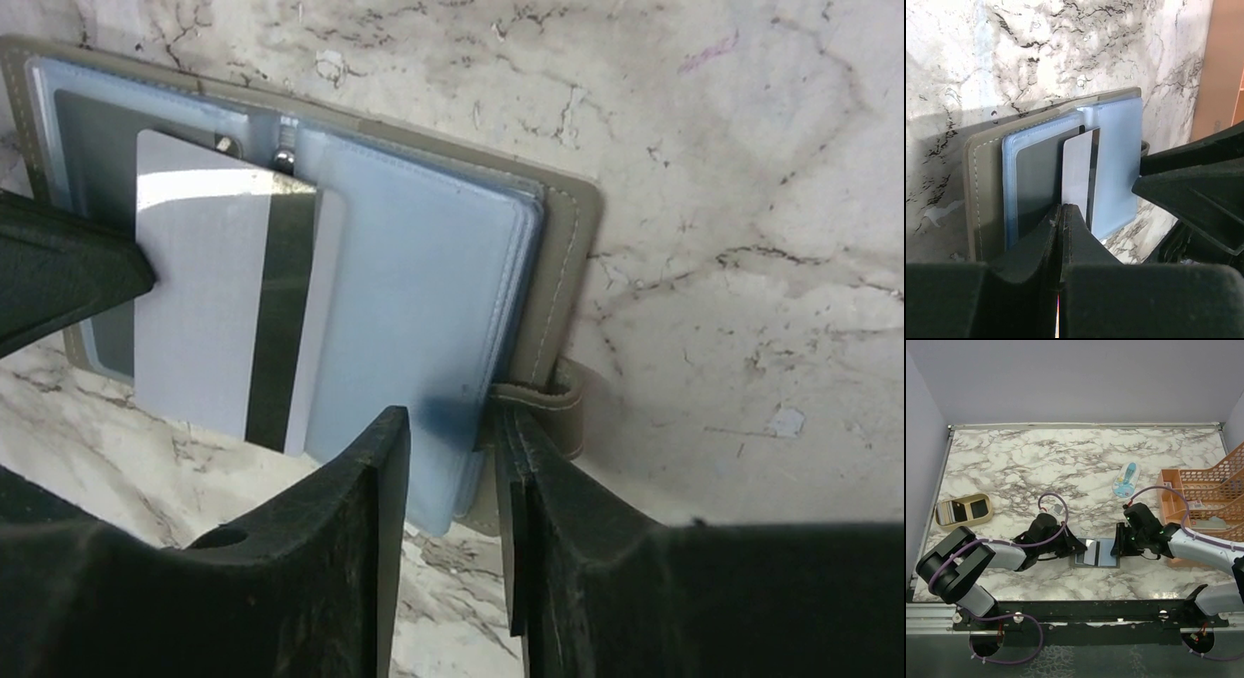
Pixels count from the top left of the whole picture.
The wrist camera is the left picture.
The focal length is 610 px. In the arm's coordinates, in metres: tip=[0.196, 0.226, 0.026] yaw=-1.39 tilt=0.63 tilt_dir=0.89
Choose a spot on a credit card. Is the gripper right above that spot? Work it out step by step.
Credit card: pixel (226, 325)
Where the gripper would land: (456, 416)
Error right in the picture ~ -0.067 m
Error up in the picture ~ 0.014 m
Picture right, in the arm's axes = (cos(yaw), sin(yaw)) = (cos(-1.39), sin(-1.39)) = (0.180, -0.984)
Picture up, in the arm's axes = (-sin(yaw), cos(yaw)) = (0.984, 0.180)
Move = error right * picture right + error up * picture up = -0.067 * (0.180, -0.984) + 0.014 * (0.984, 0.180) = (0.002, 0.068) m
Goal = tip + move = (0.196, 0.226) + (0.002, 0.068) = (0.198, 0.294) m
Distance to move = sqrt(0.002**2 + 0.068**2) = 0.068 m
Lined up (within 0.02 m)? 0.068 >= 0.02, so no
